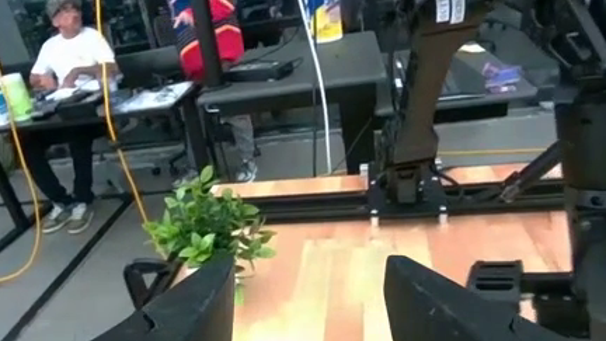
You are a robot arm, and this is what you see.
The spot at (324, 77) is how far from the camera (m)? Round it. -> Around 1.13 m.
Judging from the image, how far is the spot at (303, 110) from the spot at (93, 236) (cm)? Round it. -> Around 201 cm.
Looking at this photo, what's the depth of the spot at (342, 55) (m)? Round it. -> Around 1.32 m.
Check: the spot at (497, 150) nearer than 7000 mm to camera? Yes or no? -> Yes.
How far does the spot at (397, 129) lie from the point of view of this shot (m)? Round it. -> Around 0.67 m.
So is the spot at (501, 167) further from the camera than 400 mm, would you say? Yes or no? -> Yes.
